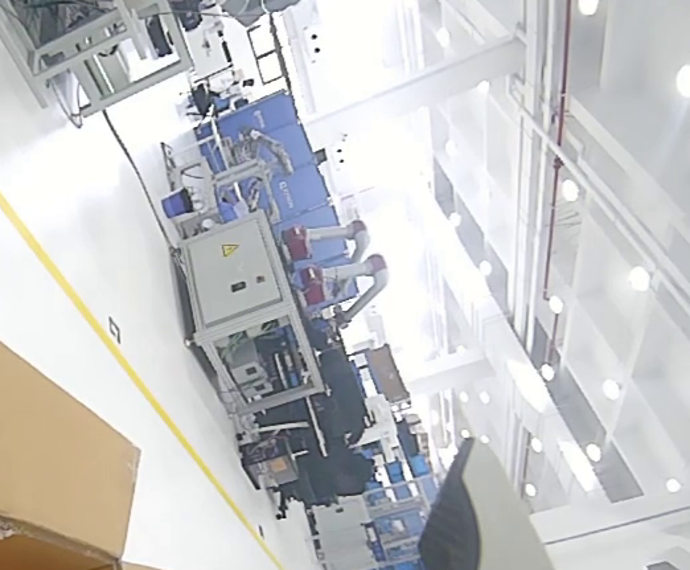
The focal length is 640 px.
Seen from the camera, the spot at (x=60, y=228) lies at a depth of 9.7 feet.
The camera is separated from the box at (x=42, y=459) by 1.5 feet.
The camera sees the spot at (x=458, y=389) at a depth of 25.0 feet.
